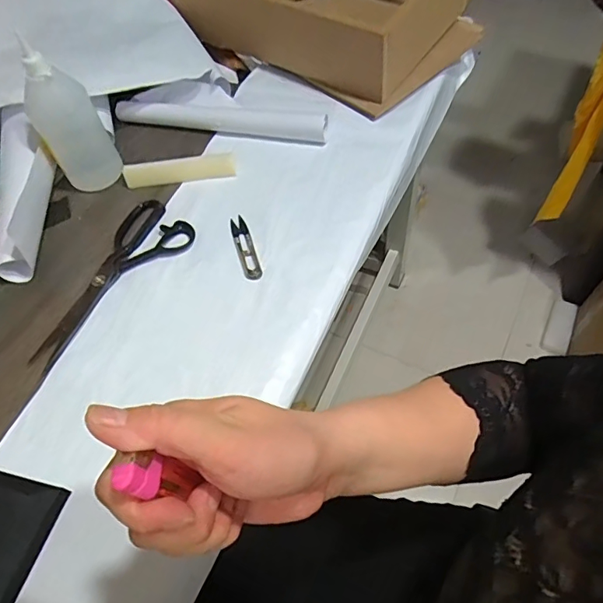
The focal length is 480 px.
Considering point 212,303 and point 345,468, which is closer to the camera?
point 345,468

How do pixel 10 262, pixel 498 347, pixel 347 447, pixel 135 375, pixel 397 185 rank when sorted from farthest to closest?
pixel 498 347, pixel 397 185, pixel 10 262, pixel 135 375, pixel 347 447

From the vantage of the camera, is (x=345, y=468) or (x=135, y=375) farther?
(x=135, y=375)

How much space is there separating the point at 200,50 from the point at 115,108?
0.517ft

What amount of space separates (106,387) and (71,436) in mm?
58

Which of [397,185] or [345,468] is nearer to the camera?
[345,468]

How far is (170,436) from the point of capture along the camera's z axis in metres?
0.206

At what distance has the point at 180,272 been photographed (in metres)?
0.572

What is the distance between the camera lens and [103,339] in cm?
53.1

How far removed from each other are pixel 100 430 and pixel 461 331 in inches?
49.58

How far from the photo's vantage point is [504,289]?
54.60 inches

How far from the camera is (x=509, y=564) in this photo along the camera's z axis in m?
0.278

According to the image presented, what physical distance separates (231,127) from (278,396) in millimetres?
415

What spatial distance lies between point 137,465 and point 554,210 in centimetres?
109.3

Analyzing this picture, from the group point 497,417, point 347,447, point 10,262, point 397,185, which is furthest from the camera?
point 397,185

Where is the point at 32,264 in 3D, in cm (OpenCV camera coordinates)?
(-31.9, -4.4, 57.5)

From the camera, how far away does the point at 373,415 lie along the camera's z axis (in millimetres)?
282

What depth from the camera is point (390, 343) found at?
131.3 cm

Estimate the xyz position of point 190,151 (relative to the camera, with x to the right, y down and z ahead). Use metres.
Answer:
(-0.160, -0.216, 0.701)

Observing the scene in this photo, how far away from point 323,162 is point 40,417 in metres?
0.451

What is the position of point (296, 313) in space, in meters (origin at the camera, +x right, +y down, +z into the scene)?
(-0.005, 0.013, 0.543)

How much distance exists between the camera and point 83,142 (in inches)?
24.62

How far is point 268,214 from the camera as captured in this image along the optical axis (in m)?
0.613
